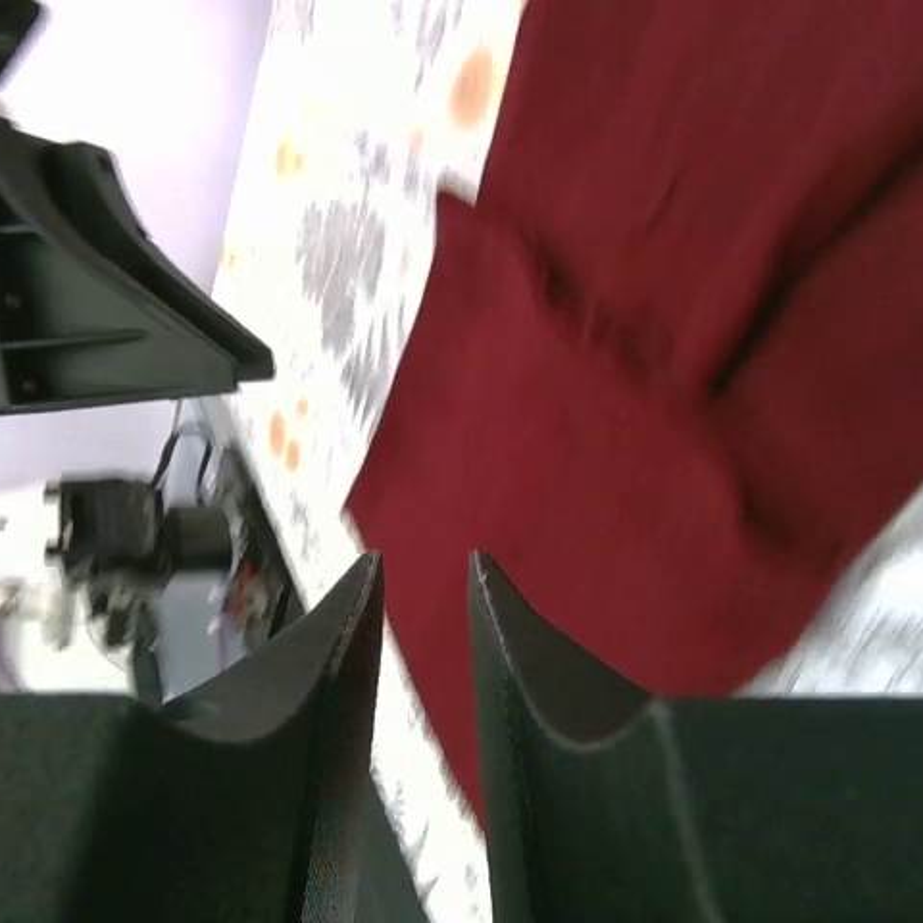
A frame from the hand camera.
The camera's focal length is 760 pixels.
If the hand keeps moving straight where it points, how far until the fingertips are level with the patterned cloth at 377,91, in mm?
385 mm
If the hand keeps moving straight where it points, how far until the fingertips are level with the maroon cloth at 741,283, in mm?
102 mm
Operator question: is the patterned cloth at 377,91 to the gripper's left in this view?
yep
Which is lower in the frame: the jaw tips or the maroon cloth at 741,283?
the jaw tips
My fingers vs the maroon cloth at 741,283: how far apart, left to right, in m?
0.092 m right
